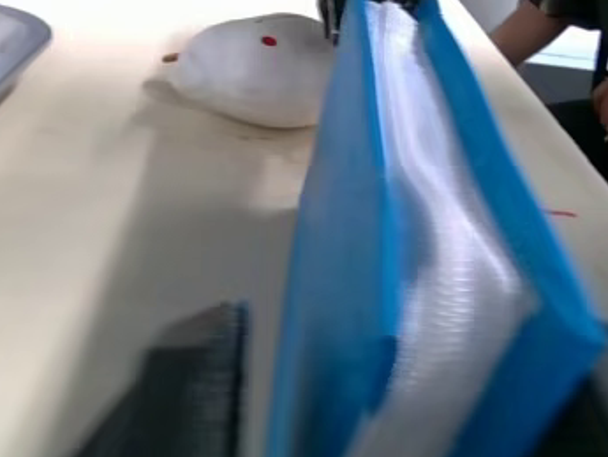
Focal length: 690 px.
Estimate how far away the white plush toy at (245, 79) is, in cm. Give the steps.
Actual size ≈ 4.4 cm
Edges: (236, 119), (261, 17)
Size in pixels = sqrt((261 - 236)^2 + (119 - 17)^2) = 105 px
Distance from the camera = focal length * actual size / size in pixels = 690 * 4.4 / 105 = 28.9 cm
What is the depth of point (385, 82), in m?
0.120
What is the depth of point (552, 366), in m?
0.068
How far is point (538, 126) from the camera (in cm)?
35.0
